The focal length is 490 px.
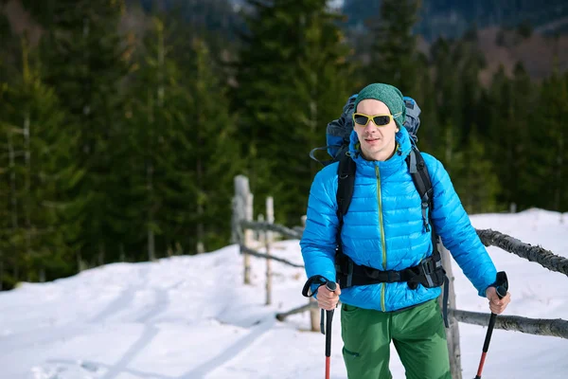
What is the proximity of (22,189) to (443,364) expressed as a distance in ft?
68.9

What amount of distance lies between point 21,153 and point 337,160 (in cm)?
2045

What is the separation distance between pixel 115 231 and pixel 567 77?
4089 centimetres

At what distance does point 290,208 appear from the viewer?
22359 millimetres

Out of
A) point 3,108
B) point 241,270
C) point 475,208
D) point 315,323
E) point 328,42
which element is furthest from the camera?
point 475,208

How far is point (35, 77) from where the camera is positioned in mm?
21141

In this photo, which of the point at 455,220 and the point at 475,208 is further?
the point at 475,208

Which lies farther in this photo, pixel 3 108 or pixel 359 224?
pixel 3 108

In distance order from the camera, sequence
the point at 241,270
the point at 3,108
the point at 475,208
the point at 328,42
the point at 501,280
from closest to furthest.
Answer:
the point at 501,280
the point at 241,270
the point at 3,108
the point at 328,42
the point at 475,208

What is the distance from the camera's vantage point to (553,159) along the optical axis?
1359 inches

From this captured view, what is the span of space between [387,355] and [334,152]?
1.14 meters

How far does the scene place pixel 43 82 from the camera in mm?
25031

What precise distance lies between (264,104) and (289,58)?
3.16 meters

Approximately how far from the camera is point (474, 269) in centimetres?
247

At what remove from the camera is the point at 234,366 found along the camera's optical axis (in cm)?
495

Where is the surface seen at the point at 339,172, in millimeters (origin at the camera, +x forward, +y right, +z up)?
(2518, 284, 85)

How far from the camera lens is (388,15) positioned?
38781 millimetres

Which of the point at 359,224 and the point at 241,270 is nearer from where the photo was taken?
the point at 359,224

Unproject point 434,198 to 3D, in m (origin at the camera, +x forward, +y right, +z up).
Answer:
(2.52, 0.77, -0.05)

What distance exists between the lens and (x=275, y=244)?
1063cm

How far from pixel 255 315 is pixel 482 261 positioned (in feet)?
16.2

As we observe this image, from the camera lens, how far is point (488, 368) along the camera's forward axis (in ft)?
12.5

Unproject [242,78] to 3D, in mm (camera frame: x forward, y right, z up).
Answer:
(26781, -2247, 6068)
